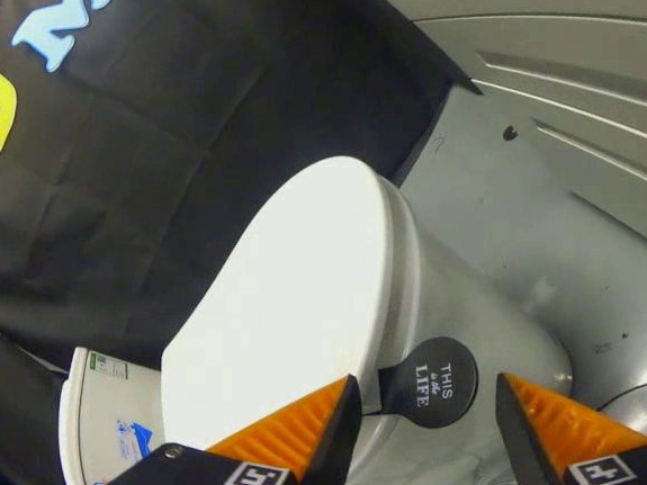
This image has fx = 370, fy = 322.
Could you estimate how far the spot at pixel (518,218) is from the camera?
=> 24.2 in.
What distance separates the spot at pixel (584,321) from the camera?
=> 16.6 in.
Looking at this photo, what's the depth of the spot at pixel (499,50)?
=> 9.8 in.
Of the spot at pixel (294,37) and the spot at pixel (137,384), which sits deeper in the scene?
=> The spot at pixel (294,37).
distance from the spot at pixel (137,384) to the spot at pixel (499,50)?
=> 24.9 in.
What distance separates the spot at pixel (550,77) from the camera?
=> 8.8 in.
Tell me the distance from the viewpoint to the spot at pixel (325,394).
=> 5.4 in.
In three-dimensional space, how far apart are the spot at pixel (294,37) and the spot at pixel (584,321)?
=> 39.2 in.
